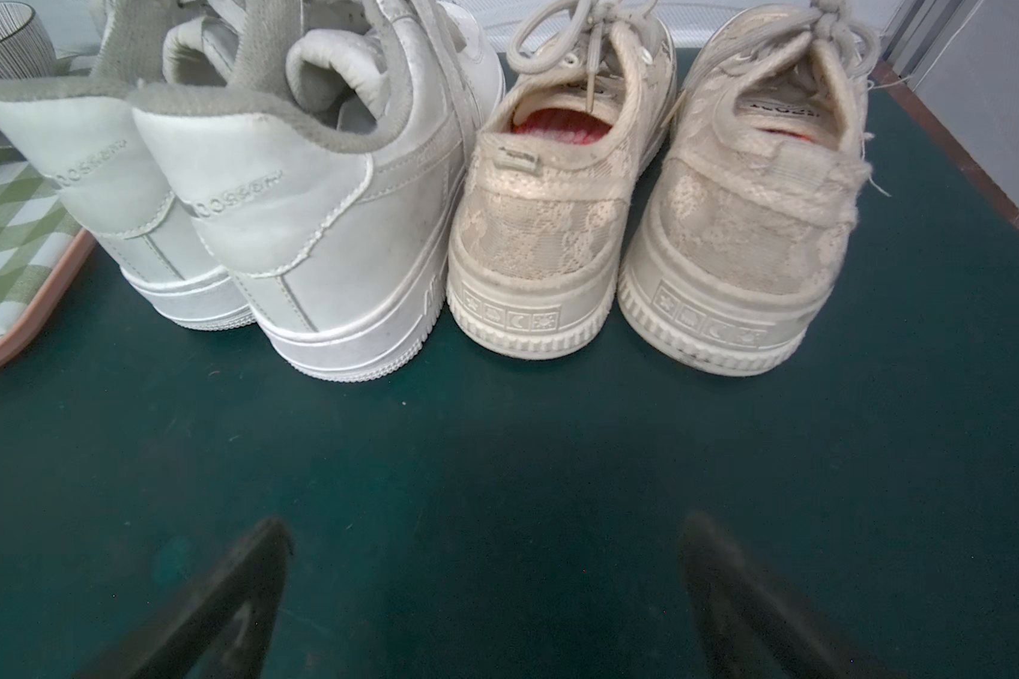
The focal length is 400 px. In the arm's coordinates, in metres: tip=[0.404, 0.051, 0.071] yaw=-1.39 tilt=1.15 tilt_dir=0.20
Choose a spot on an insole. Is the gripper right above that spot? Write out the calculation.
Insole: at (558, 125)
Going straight down, the gripper lands at: (481, 584)
Gap right in the image ≈ 0.039 m
Gap up in the image ≈ 0.150 m
Image right, in the arm's axes = (cos(yaw), sin(yaw)) = (cos(-1.39), sin(-1.39)) = (0.180, -0.984)
Image up, in the arm's axes = (-sin(yaw), cos(yaw)) = (0.984, 0.180)
Move = gap right * image right + gap up * image up = 0.039 * (0.180, -0.984) + 0.150 * (0.984, 0.180) = (0.155, -0.011) m
Target = tip + move = (0.404, 0.051) + (0.155, -0.011) = (0.559, 0.040) m
Length of the move = sqrt(0.155^2 + (-0.011)^2) = 0.155 m
Lined up (within 0.02 m)? 0.155 >= 0.02, so no
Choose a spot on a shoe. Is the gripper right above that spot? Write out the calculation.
Shoe: at (558, 245)
Going straight down, the gripper lands at: (481, 584)
Gap right in the image ≈ 0.032 m
Gap up in the image ≈ 0.091 m
Image right, in the arm's axes = (cos(yaw), sin(yaw)) = (cos(-1.39), sin(-1.39)) = (0.180, -0.984)
Image up, in the arm's axes = (-sin(yaw), cos(yaw)) = (0.984, 0.180)
Move = gap right * image right + gap up * image up = 0.032 * (0.180, -0.984) + 0.091 * (0.984, 0.180) = (0.095, -0.015) m
Target = tip + move = (0.404, 0.051) + (0.095, -0.015) = (0.499, 0.036) m
Length of the move = sqrt(0.095^2 + (-0.015)^2) = 0.096 m
Lined up (within 0.02 m)? 0.096 >= 0.02, so no
